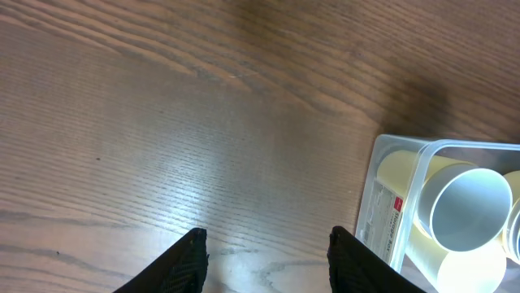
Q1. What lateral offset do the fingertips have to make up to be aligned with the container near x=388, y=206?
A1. About 4.9 in right.

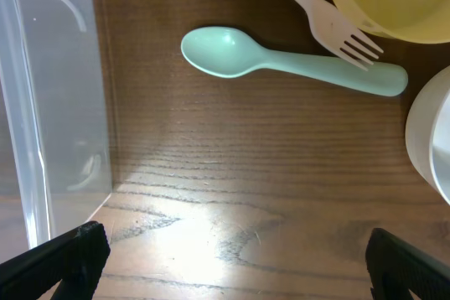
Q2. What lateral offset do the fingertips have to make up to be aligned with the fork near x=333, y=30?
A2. About 2.7 in right.

